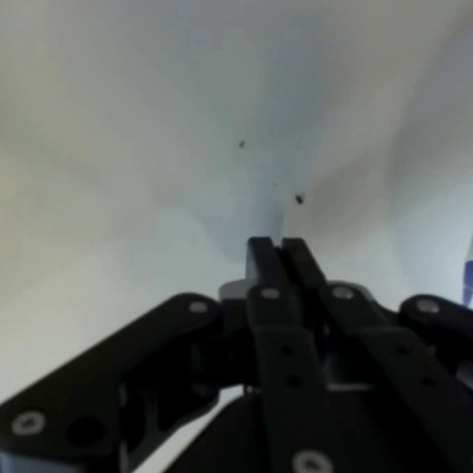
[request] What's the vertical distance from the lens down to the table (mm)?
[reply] About 165 mm
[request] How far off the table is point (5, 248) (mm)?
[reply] About 0 mm
